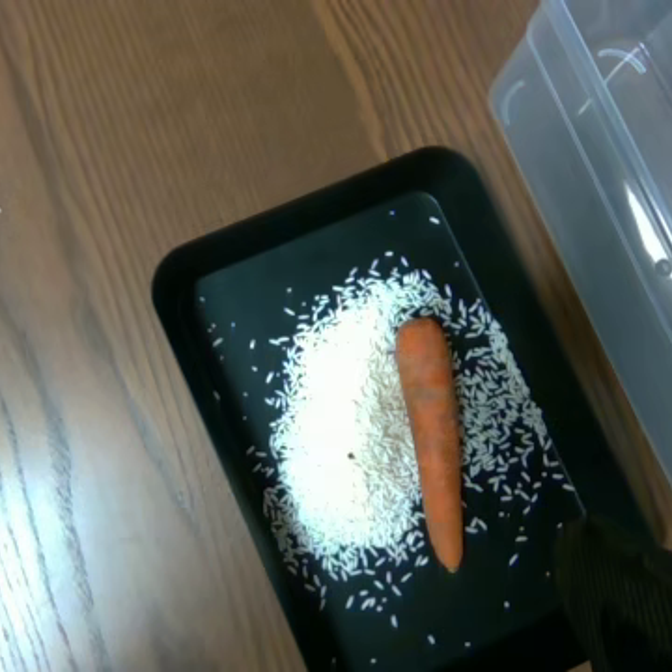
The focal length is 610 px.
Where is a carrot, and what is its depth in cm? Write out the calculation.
Pixel: (424, 357)
Opposite edges: (418, 320), (456, 569)
Span in the image = sqrt((456 - 418)^2 + (569 - 320)^2) = 252 px
True span: about 13.8 cm
Distance = focal length * true span / span in the image = 610 * 13.8 / 252 = 33.4 cm
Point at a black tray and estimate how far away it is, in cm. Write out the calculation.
Pixel: (271, 262)
Opposite edges: (242, 514), (572, 373)
Span in the image = sqrt((572 - 242)^2 + (514 - 373)^2) = 359 px
True span: about 20.2 cm
Distance = focal length * true span / span in the image = 610 * 20.2 / 359 = 34.3 cm
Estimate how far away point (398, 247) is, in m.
0.358
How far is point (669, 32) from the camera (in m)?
0.378
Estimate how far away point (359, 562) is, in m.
0.334
